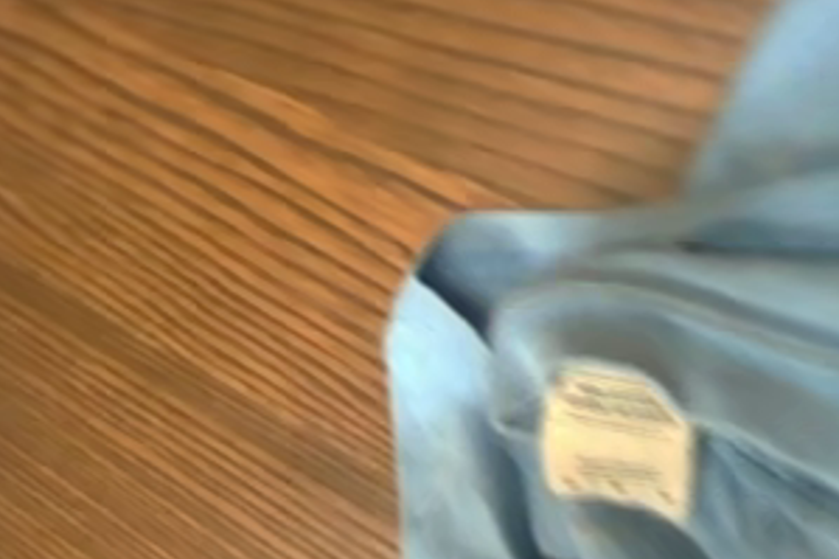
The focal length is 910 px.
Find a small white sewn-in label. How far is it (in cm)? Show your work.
Pixel: (618, 439)
Edges: (543, 423), (691, 455)
Size in pixels = sqrt((691 - 543)^2 + (455 - 423)^2) = 151 px
True size ≈ 2.7 cm
Distance from the camera = focal length * true size / size in pixels = 910 * 2.7 / 151 = 16.3 cm
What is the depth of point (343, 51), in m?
0.21
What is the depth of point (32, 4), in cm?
24.1
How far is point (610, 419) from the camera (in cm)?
16.3
